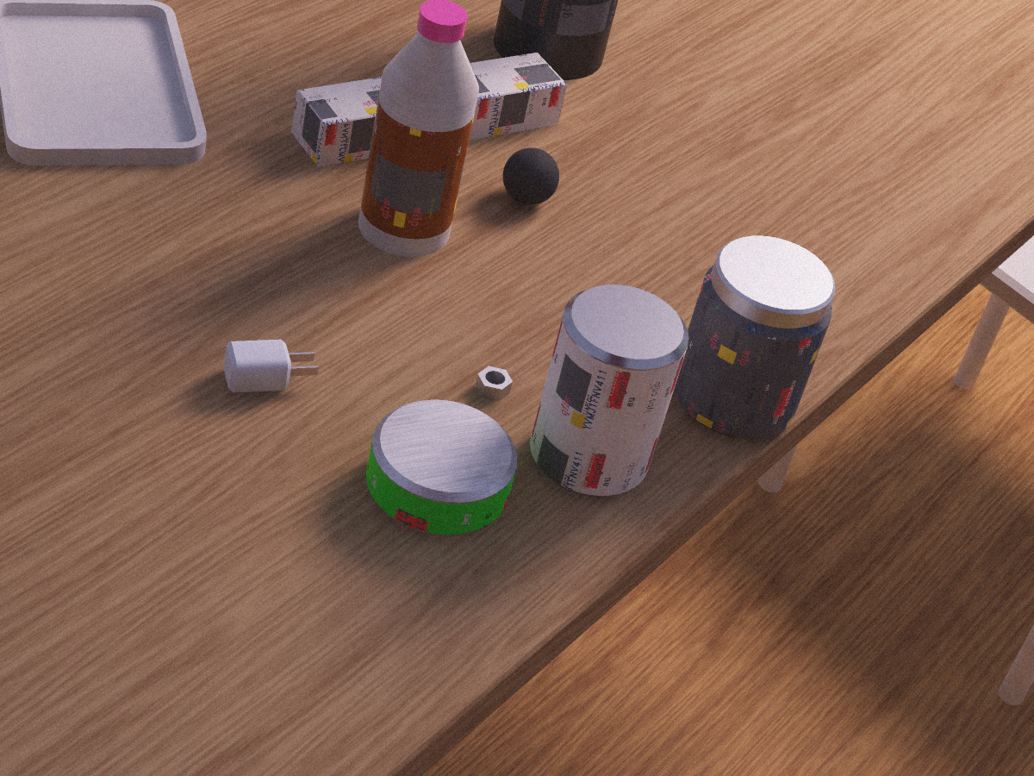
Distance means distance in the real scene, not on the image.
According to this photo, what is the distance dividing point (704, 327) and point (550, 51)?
14.88 inches

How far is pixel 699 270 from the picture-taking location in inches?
53.51

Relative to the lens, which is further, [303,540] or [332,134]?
[332,134]

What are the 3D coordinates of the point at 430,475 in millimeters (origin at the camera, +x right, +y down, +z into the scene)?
(-49, 49, 1106)

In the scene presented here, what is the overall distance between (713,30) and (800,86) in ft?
0.307

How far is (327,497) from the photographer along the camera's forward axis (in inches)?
44.39

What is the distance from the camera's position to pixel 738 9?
1.644m

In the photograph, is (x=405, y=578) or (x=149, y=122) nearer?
(x=405, y=578)

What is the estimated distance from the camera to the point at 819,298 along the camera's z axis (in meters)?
1.179

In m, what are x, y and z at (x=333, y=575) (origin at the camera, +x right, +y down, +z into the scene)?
(-0.101, 0.104, 1.084)

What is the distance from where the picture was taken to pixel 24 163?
1.307 metres

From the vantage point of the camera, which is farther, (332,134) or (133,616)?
(332,134)

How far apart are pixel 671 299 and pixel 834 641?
3.119 ft

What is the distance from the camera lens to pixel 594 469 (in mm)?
1149

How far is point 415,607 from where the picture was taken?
1077 mm

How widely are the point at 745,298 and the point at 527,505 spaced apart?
0.179 meters

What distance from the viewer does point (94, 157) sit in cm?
131.6
